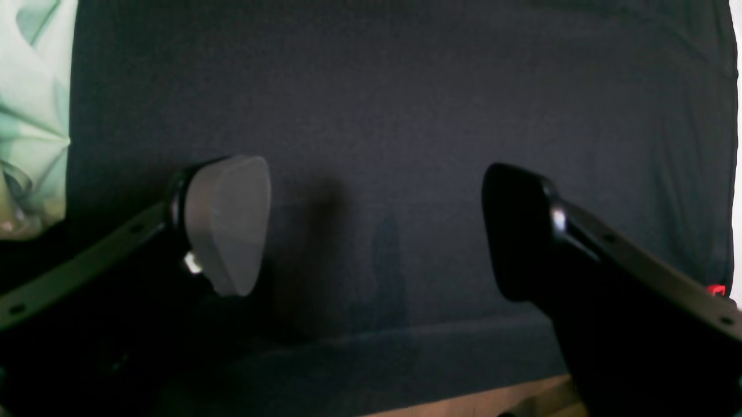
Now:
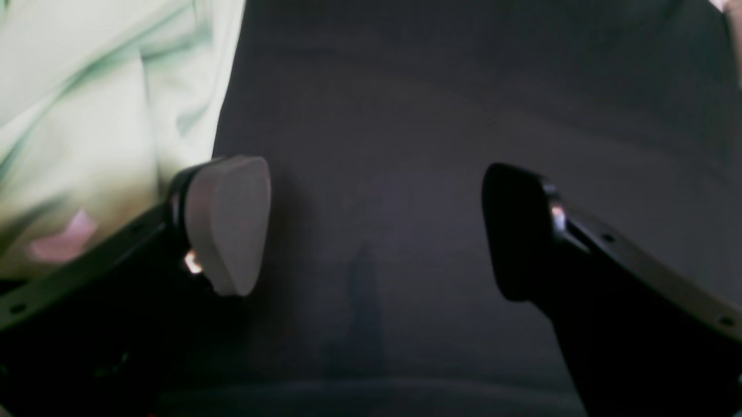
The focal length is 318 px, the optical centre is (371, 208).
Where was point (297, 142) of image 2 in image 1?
[113, 66]
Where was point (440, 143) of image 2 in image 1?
[336, 42]
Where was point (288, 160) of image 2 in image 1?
[107, 95]
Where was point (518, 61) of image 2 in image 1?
out of view
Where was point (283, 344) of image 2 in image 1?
hidden
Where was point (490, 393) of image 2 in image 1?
[440, 336]
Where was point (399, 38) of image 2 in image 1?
out of view
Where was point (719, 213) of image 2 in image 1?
[693, 93]
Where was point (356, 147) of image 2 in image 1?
[211, 62]
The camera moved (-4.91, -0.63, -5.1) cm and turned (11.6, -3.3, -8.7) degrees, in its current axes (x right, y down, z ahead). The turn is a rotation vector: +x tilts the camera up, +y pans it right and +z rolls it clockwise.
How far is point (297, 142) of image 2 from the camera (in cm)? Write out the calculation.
Match in image 1: (113, 66)
Lens distortion: small
Corrected for the turn = (113, 66) rotated by (-11.6, 3.3, 8.7) degrees = (176, 110)
Disparity in x = 176 - 297 = -121 px
Pixels from centre = 176 - 371 = -195 px
Depth = (focal length * move right - pixels from centre * move ahead) / disparity = (318 * (-4.91) - (-195) * (-5.1)) / (-121) = (-1561.38 - 994.5) / (-121) = -2555.88 / (-121) = 21.1 cm
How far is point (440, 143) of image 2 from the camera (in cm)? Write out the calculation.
Match in image 1: (336, 42)
Lens distortion: small
Corrected for the turn = (336, 42) rotated by (-11.6, 3.3, 8.7) degrees = (375, 115)
Disparity in x = 375 - 440 = -65 px
Pixels from centre = 375 - 371 = 4 px
Depth = (focal length * move right - pixels from centre * move ahead) / disparity = (318 * (-4.91) - 4 * (-5.1)) / (-65) = (-1561.38 - (-20.4)) / (-65) = -1540.98 / (-65) = 23.7 cm
